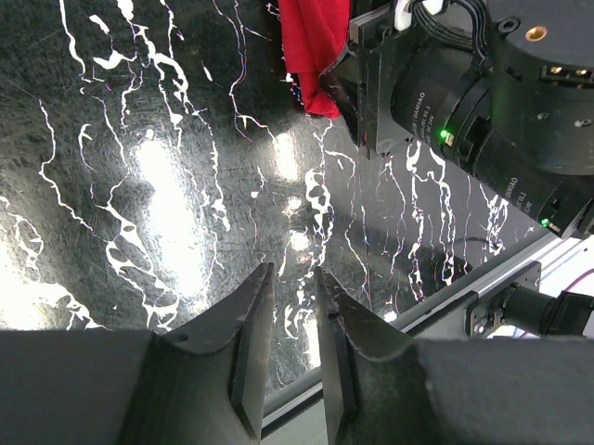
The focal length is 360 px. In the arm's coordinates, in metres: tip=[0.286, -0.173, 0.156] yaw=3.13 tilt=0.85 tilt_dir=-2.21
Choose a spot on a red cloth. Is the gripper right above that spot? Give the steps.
Red cloth: at (314, 25)
Going straight down, the gripper lands at: (186, 216)
Offset right in the picture ≈ 0.090 m
Offset up in the picture ≈ 0.138 m
Picture right, in the arm's axes = (cos(yaw), sin(yaw)) = (cos(3.13), sin(3.13)) = (-1.000, 0.012)
Picture up, in the arm's axes = (-sin(yaw), cos(yaw)) = (-0.012, -1.000)
Move = offset right · picture right + offset up · picture up = 0.090 · (-1.000, 0.012) + 0.138 · (-0.012, -1.000) = (-0.092, -0.137) m
Target = tip + move = (0.286, -0.173) + (-0.092, -0.137) = (0.194, -0.310) m
Distance to move = √((-0.092)² + (-0.137)²) = 0.165 m
Lined up (within 0.02 m)? 0.165 ≥ 0.02, so no
